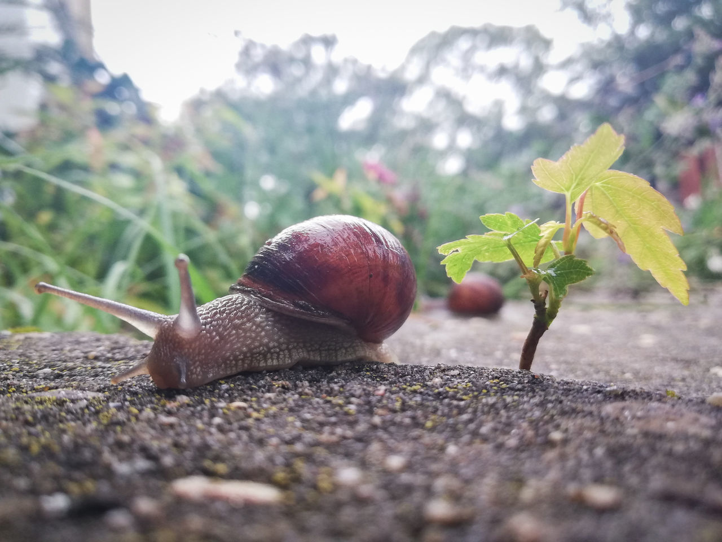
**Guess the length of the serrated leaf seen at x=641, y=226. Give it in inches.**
1.0 in.

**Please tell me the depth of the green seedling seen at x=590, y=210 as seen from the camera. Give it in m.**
0.091 m.

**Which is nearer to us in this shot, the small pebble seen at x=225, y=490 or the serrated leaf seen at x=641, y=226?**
The small pebble.

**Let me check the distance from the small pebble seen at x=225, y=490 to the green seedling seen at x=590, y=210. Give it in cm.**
7.2 cm.

